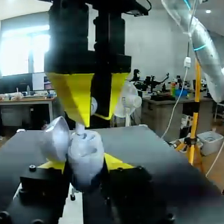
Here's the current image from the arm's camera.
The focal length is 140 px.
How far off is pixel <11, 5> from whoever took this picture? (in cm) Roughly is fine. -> 163cm
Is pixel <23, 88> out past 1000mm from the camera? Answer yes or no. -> yes
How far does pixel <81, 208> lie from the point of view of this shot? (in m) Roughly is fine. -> 0.24m
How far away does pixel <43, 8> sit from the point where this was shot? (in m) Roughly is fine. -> 2.05m
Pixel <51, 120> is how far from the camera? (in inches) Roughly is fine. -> 82in
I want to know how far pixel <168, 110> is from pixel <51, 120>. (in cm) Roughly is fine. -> 167cm
